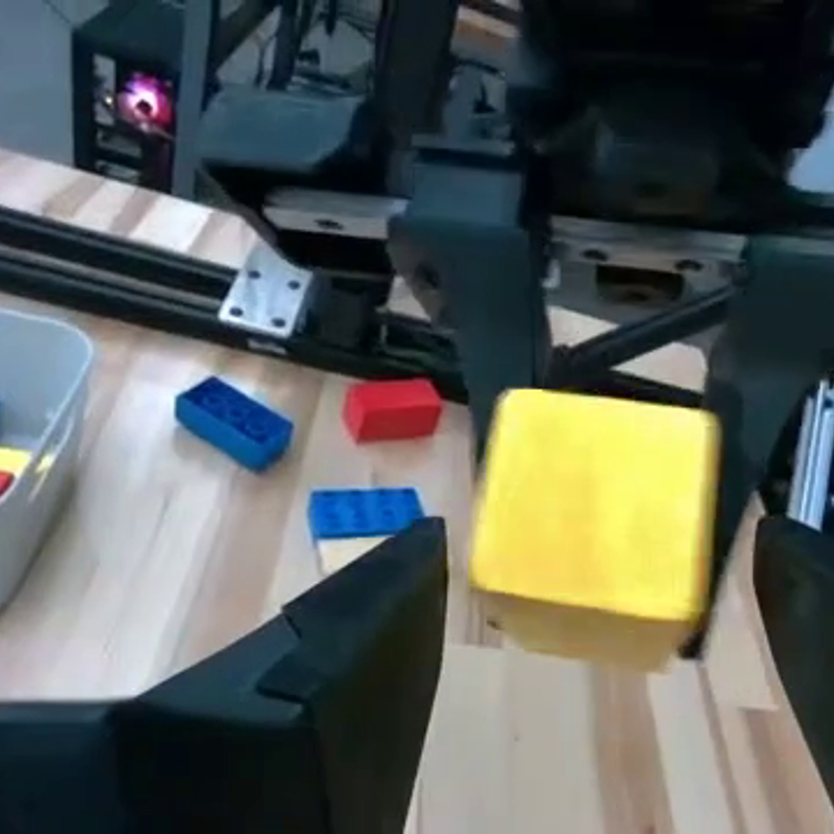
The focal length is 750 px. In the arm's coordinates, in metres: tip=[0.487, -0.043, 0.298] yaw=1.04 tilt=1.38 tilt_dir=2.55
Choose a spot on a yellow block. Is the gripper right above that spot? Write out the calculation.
Yellow block: at (594, 531)
Where the gripper would land: (599, 555)
Error right in the image ≈ -0.005 m
Error up in the image ≈ -0.006 m (as if seen from straight overhead; perspective puts the point's pixel above the landing spot)
Image right, in the arm's axes = (cos(yaw), sin(yaw)) = (cos(1.04), sin(1.04)) = (0.506, 0.862)
Image up, in the arm's axes = (-sin(yaw), cos(yaw)) = (-0.862, 0.506)
Move = error right * image right + error up * image up = -0.005 * (0.506, 0.862) + (-0.006) * (-0.862, 0.506) = (0.003, -0.007) m
Target = tip + move = (0.487, -0.043) + (0.003, -0.007) = (0.490, -0.050) m
Distance to move = sqrt(0.003^2 + (-0.007)^2) = 0.008 m
Lined up (within 0.02 m)? 0.008 < 0.02, so yes
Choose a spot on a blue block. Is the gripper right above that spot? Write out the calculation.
Blue block: at (216, 413)
Where the gripper would land: (599, 555)
Error right in the image ≈ -0.143 m
Error up in the image ≈ 0.315 m
Image right, in the arm's axes = (cos(yaw), sin(yaw)) = (cos(1.04), sin(1.04)) = (0.506, 0.862)
Image up, in the arm's axes = (-sin(yaw), cos(yaw)) = (-0.862, 0.506)
Move = error right * image right + error up * image up = -0.143 * (0.506, 0.862) + 0.315 * (-0.862, 0.506) = (-0.344, 0.036) m
Target = tip + move = (0.487, -0.043) + (-0.344, 0.036) = (0.143, -0.007) m
Distance to move = sqrt((-0.344)^2 + 0.036^2) = 0.346 m
Lined up (within 0.02 m)? 0.346 >= 0.02, so no
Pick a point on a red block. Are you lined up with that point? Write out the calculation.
Red block: at (392, 408)
Where the gripper would land: (599, 555)
Error right in the image ≈ -0.042 m
Error up in the image ≈ 0.356 m
Image right, in the arm's axes = (cos(yaw), sin(yaw)) = (cos(1.04), sin(1.04)) = (0.506, 0.862)
Image up, in the arm's axes = (-sin(yaw), cos(yaw)) = (-0.862, 0.506)
Move = error right * image right + error up * image up = -0.042 * (0.506, 0.862) + 0.356 * (-0.862, 0.506) = (-0.328, 0.144) m
Target = tip + move = (0.487, -0.043) + (-0.328, 0.144) = (0.159, 0.101) m
Distance to move = sqrt((-0.328)^2 + 0.144^2) = 0.358 m
Lined up (within 0.02 m)? 0.358 >= 0.02, so no
